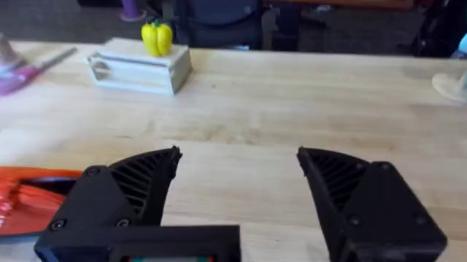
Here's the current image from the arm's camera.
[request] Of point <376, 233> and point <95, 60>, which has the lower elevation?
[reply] point <95, 60>
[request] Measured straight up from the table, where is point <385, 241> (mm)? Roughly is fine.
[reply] 269 millimetres
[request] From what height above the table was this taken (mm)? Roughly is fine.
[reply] 349 millimetres
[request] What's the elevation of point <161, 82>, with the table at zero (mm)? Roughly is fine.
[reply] 18 millimetres
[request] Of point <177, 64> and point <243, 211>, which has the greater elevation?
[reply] point <177, 64>
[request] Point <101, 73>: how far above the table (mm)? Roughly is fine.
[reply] 21 millimetres
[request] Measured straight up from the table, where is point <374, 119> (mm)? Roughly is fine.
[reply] 0 millimetres
